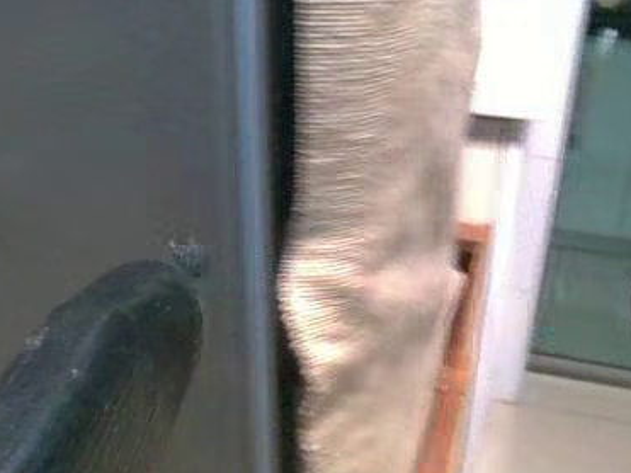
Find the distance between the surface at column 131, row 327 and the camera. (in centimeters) Its depth is about 8cm.
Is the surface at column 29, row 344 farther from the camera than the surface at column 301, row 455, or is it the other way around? It's the surface at column 301, row 455.
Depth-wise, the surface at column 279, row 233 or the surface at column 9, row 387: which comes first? The surface at column 9, row 387 is closer.
